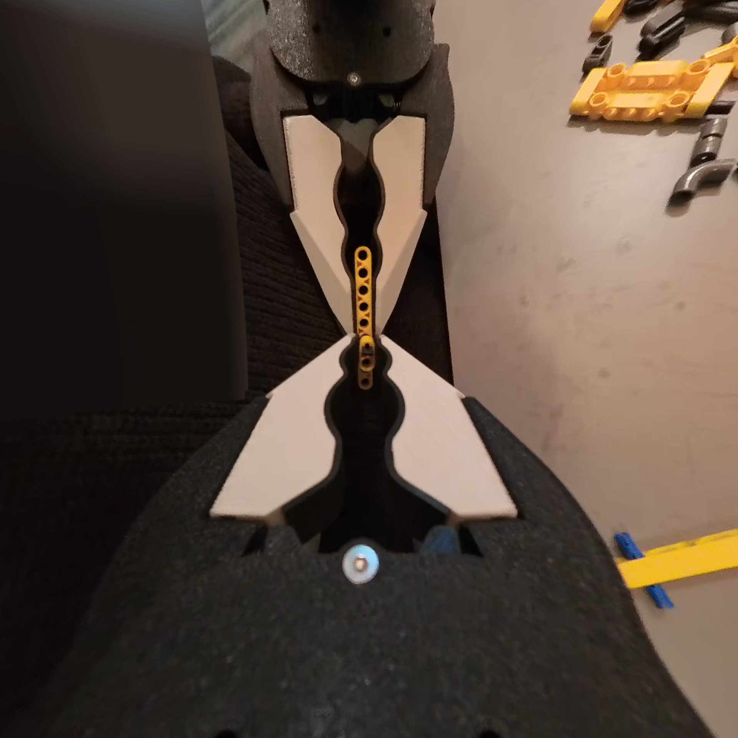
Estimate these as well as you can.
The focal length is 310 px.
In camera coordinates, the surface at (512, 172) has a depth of eighteen centimetres.
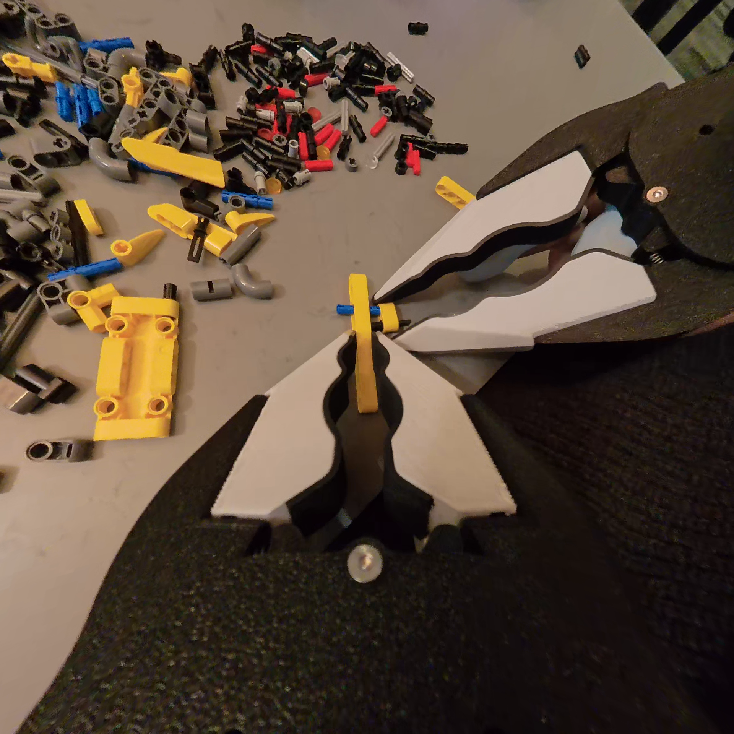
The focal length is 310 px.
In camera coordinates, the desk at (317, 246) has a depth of sixteen centimetres.
